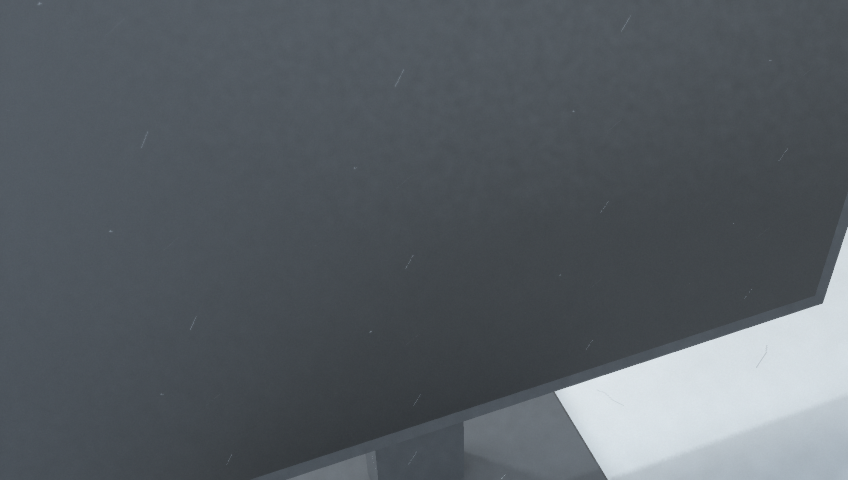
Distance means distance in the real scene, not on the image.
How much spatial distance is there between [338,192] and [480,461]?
272 millimetres

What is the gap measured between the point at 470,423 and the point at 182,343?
0.259m

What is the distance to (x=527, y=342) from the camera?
0.579 meters

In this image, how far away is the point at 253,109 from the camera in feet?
1.371

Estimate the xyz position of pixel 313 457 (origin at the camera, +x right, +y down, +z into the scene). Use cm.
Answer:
(-6.0, 11.8, 57.5)

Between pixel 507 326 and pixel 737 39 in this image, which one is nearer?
pixel 737 39

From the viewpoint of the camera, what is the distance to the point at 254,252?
0.466 meters

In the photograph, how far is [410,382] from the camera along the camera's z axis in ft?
1.851

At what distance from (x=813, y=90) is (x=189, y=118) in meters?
0.312

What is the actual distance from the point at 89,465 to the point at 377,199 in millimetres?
196

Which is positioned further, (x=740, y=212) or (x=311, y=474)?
(x=311, y=474)

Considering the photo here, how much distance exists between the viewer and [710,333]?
64.0cm

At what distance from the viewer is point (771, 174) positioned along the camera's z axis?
0.562 meters

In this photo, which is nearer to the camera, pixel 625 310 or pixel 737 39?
pixel 737 39

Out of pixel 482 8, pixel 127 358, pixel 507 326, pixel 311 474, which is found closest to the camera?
pixel 482 8

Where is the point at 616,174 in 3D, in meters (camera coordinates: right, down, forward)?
(0.094, -0.032, 0.519)

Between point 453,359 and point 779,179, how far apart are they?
0.655ft

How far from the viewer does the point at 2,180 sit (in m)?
0.398

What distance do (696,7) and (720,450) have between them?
32.7 cm

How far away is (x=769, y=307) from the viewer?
2.114ft

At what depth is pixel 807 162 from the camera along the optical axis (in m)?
0.567

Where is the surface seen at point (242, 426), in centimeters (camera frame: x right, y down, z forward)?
(-9.2, 9.5, 53.8)

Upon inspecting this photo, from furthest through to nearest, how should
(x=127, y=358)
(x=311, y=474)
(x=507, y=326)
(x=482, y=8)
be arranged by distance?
(x=311, y=474)
(x=507, y=326)
(x=127, y=358)
(x=482, y=8)
